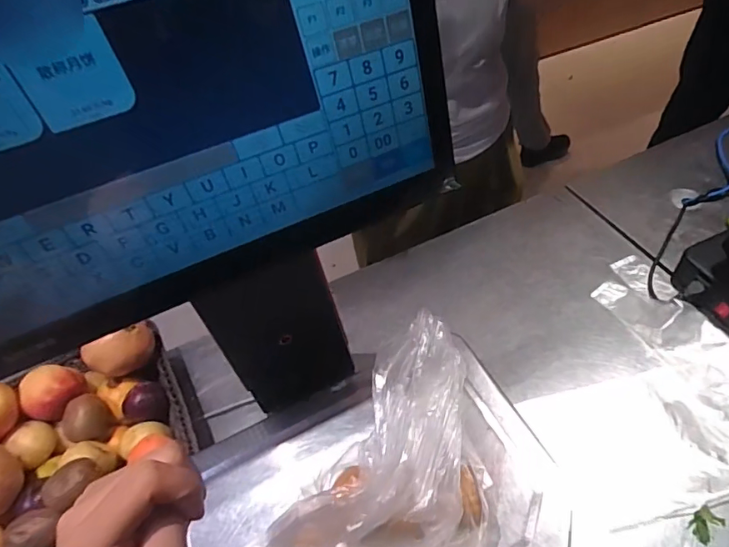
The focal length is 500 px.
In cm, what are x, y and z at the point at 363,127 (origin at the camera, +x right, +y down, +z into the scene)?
(0.0, -11.2, 37.9)

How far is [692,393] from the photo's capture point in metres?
0.61

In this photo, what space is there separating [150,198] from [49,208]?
5.8 centimetres

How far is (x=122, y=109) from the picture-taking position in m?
0.32

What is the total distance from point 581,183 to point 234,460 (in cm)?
84.3

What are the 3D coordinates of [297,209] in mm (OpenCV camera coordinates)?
(-52, -50, 396)

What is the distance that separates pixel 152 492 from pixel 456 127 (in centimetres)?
71.6

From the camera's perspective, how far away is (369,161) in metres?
0.39

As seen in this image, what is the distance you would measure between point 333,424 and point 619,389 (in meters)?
0.39

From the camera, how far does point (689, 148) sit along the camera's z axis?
969 millimetres

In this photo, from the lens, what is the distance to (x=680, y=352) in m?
0.66

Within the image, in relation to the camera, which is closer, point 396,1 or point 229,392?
point 396,1

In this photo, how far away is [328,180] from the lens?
15.38 inches

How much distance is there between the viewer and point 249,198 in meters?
0.38

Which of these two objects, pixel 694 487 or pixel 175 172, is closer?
pixel 175 172

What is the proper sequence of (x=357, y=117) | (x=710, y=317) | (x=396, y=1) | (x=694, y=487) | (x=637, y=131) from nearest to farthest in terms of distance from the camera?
(x=396, y=1) < (x=357, y=117) < (x=694, y=487) < (x=710, y=317) < (x=637, y=131)

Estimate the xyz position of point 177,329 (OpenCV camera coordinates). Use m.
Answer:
(-0.294, 0.089, 0.816)

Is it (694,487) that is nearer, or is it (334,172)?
(334,172)

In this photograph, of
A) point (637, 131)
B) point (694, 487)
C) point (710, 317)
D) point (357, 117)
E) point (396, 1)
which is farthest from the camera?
point (637, 131)

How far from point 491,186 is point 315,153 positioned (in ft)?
2.23

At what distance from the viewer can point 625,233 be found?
0.84 meters

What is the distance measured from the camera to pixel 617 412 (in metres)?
0.63

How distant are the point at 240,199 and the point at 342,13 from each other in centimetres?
14.8
